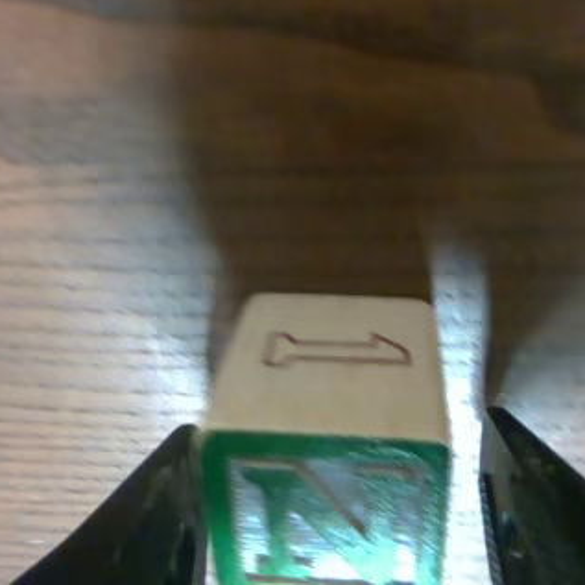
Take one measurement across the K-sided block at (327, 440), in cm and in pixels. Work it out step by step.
True size ≈ 2.9 cm
Opposite edges: (205, 440), (447, 440)
Size in the image = 447 - 205 = 242 px
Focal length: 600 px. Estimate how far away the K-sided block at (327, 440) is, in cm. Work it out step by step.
Depth = focal length * true size / size in the image = 600 * 2.9 / 242 = 7.2 cm
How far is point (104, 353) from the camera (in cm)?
10.3
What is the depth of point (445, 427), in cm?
7.3
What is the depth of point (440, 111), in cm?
8.0
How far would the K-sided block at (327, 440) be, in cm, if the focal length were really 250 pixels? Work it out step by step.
Depth = focal length * true size / size in the image = 250 * 2.9 / 242 = 3.0 cm
